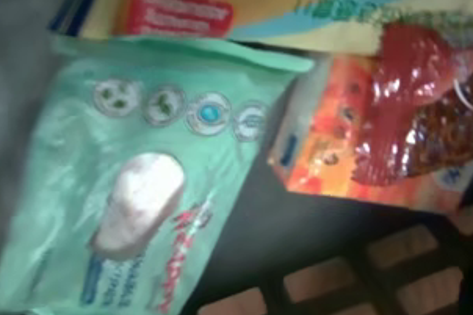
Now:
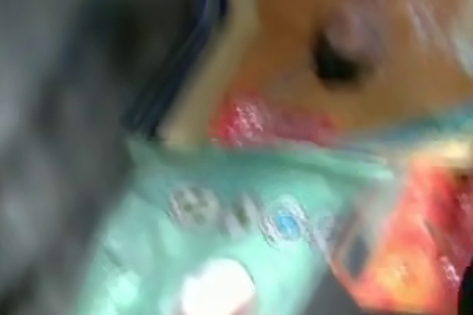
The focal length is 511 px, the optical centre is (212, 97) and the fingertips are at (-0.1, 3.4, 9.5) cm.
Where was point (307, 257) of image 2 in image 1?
[233, 146]
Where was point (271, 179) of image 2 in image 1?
[192, 71]
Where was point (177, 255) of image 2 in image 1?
[105, 143]
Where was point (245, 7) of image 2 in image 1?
out of view
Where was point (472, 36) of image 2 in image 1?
out of view
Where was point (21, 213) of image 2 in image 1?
out of view
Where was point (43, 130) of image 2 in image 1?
out of view
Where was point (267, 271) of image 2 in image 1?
[194, 159]
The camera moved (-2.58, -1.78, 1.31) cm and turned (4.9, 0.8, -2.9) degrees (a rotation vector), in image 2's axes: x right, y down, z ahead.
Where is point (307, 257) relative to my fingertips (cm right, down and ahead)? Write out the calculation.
Match in image 1: (233, 146)
Lens distortion: small
Without the rotation = (233, 146) rotated by (-4.9, -0.8, 2.9) degrees = (222, 191)
Parallax in x = 222 - 307 = -85 px
Pixels from centre = 222 - 212 = 10 px
Depth = (focal length * move right - pixels from centre * move ahead) / parallax = (511 * (-2.58) - 10 * 1.31) / (-85) = (-1318.38 - 13.1) / (-85) = -1331.48 / (-85) = 15.7 cm
Right of the camera = (x - centre x) * depth / focal length = (307 - 212) * 15.7 / 511 = 2.9 cm
Down from the camera = (y - centre y) * depth / focal length = (257 - 97) * 15.7 / 511 = 4.9 cm
Offset = (right, down, depth) - fingertips = (2.9, 4.9, 15.7) - (-0.1, 3.4, 9.5) = (3.0, 1.5, 6.2) cm
Would the fingertips close on that exact spot? no
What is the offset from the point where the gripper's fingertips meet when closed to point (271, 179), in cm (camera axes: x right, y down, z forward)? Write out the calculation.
Match in image 1: (192, 71)
Lens distortion: small
Without the rotation = (192, 71) rotated by (-4.9, -0.8, 2.9) degrees = (185, 114)
Parallax in x = 185 - 271 = -86 px
Pixels from centre = 185 - 212 = -27 px
Depth = (focal length * move right - pixels from centre * move ahead) / parallax = (511 * (-2.58) - (-27) * 1.31) / (-86) = (-1318.38 - (-35.37)) / (-86) = -1283.01 / (-86) = 14.9 cm
Right of the camera = (x - centre x) * depth / focal length = (271 - 212) * 14.9 / 511 = 1.7 cm
Down from the camera = (y - centre y) * depth / focal length = (179 - 97) * 14.9 / 511 = 2.4 cm
Offset = (right, down, depth) - fingertips = (1.7, 2.4, 14.9) - (-0.1, 3.4, 9.5) = (1.8, -1.0, 5.4) cm
Would the fingertips close on that exact spot? no
